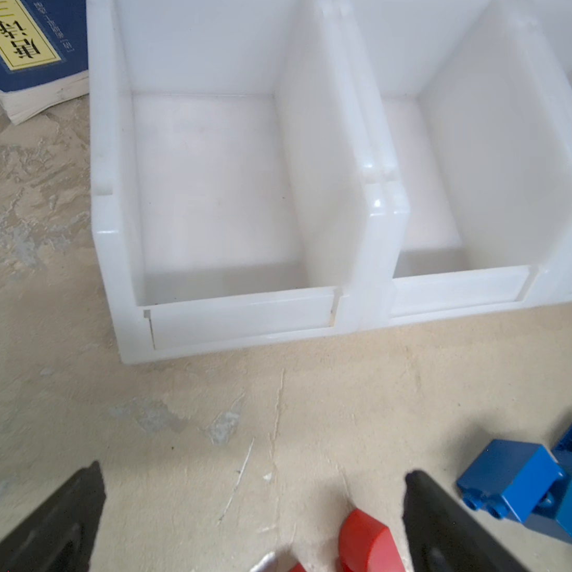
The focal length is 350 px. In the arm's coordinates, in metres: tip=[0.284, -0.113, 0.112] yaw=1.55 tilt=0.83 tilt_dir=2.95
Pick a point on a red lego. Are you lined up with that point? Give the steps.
Red lego: at (369, 552)
Spot straight below the gripper: (220, 463)
Gap right in the image ≈ 0.066 m
Gap up in the image ≈ -0.035 m
Image right, in the arm's axes = (cos(yaw), sin(yaw)) = (cos(1.55), sin(1.55)) = (0.021, 1.000)
Image up, in the arm's axes = (-sin(yaw), cos(yaw)) = (-1.000, 0.021)
Move = gap right · image right + gap up · image up = 0.066 · (0.021, 1.000) + (-0.035) · (-1.000, 0.021) = (0.036, 0.065) m
New position = tip + move = (0.284, -0.113) + (0.036, 0.065) = (0.320, -0.048) m
Distance to move = √(0.036² + 0.065²) = 0.074 m
Lined up (within 0.02 m)? 0.074 ≥ 0.02, so no
